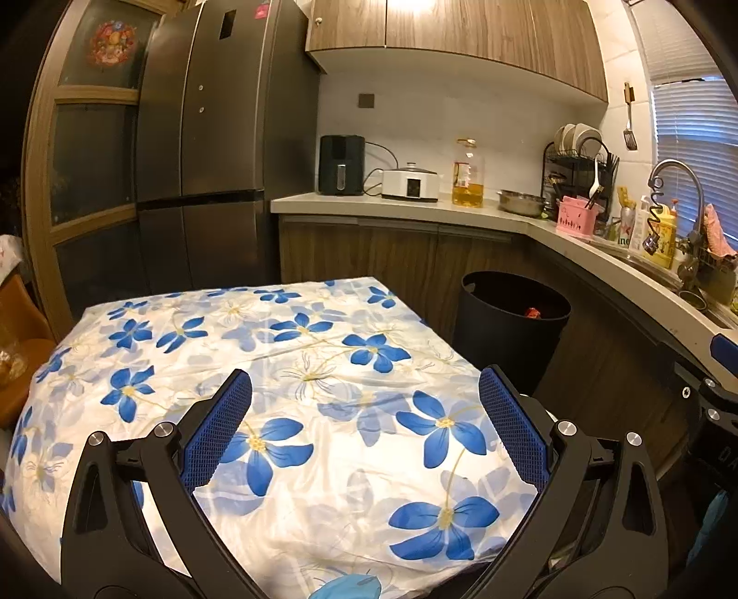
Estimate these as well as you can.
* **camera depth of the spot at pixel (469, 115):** 123.8 cm.
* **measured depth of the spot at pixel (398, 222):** 99.3 cm.
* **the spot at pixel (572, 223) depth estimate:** 81.0 cm.
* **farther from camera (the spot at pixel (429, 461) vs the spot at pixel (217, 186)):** The spot at pixel (217, 186).
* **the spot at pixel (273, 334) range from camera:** 42.5 cm.
